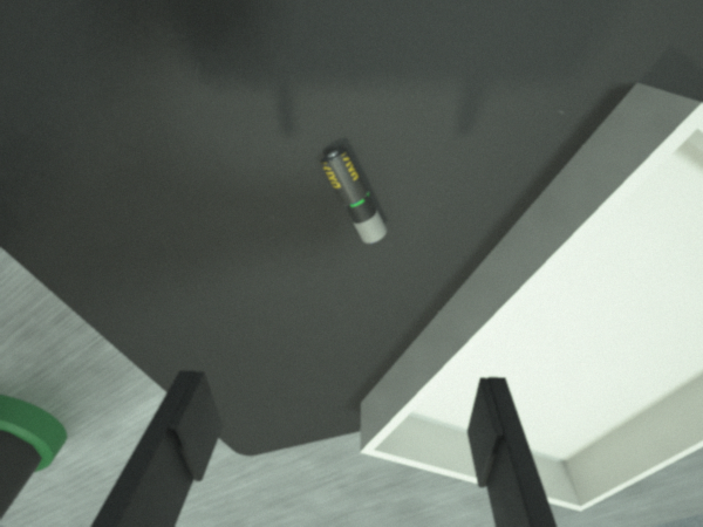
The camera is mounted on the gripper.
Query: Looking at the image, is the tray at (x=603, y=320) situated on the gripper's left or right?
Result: Right
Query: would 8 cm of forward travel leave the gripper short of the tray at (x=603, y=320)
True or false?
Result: True
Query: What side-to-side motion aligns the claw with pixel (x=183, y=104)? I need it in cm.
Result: Left: 8.2 cm
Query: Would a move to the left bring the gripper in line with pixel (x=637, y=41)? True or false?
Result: False
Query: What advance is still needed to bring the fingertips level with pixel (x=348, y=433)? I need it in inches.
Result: 5.1 in
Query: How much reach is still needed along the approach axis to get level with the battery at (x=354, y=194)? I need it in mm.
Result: 108 mm
